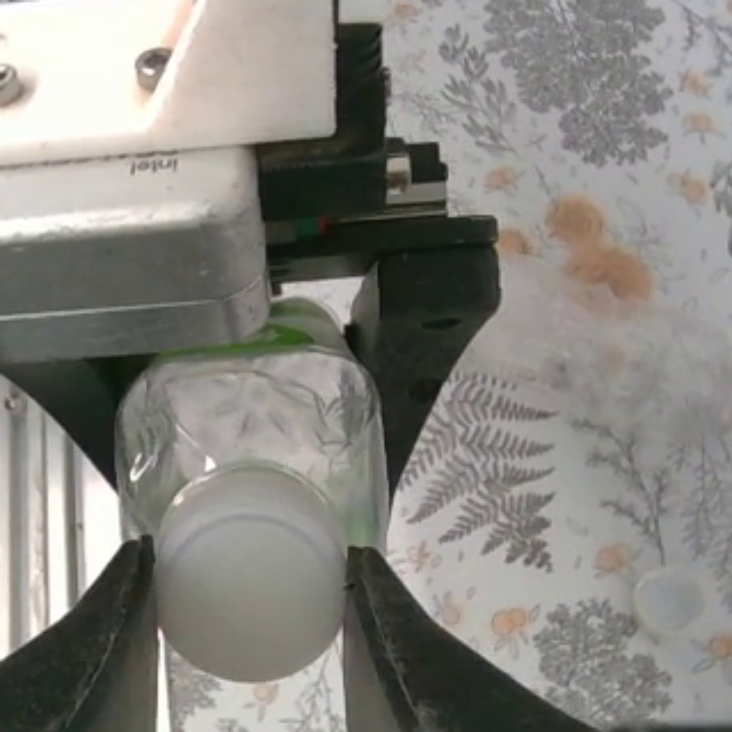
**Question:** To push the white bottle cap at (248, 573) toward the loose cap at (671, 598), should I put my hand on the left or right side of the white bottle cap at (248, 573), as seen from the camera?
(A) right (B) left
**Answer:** B

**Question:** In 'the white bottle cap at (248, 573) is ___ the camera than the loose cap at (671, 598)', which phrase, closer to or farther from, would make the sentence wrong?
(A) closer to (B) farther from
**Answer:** B

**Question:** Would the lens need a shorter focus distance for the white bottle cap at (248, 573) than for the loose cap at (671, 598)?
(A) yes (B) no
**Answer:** A

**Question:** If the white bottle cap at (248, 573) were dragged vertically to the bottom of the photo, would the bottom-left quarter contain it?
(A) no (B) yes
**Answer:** B

